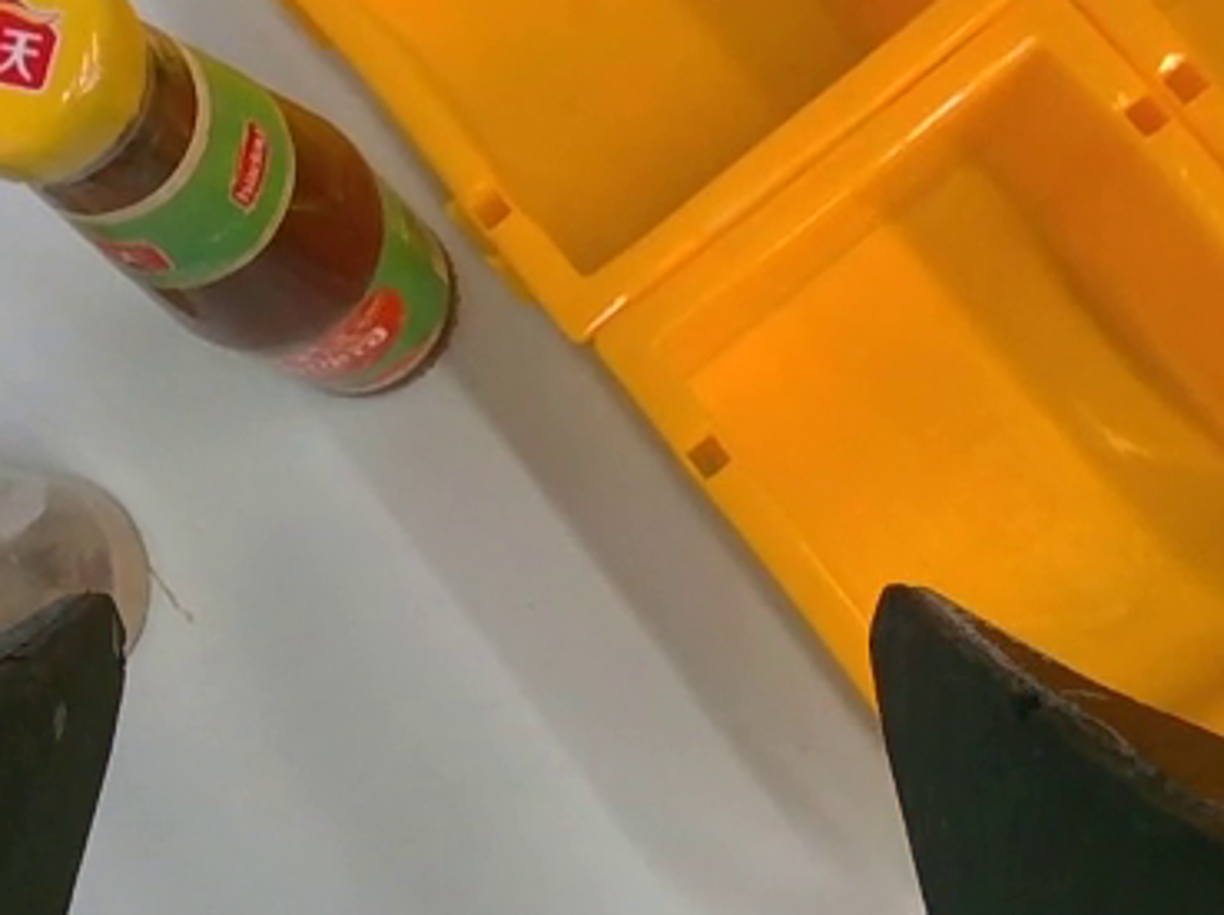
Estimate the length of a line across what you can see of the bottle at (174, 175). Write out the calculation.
Physical size ≈ 3.8 cm
Edge pixels: (113, 259), (246, 77)
Size in the image = sqrt((246 - 113)^2 + (259 - 77)^2) = 225 px
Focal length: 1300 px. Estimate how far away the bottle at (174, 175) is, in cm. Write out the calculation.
Depth = focal length * physical size / size in the image = 1300 * 3.8 / 225 = 22.0 cm
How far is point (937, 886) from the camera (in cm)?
12.8
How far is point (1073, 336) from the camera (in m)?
0.328
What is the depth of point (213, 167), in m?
0.212
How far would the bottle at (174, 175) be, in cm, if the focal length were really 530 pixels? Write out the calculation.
Depth = focal length * physical size / size in the image = 530 * 3.8 / 225 = 9.0 cm
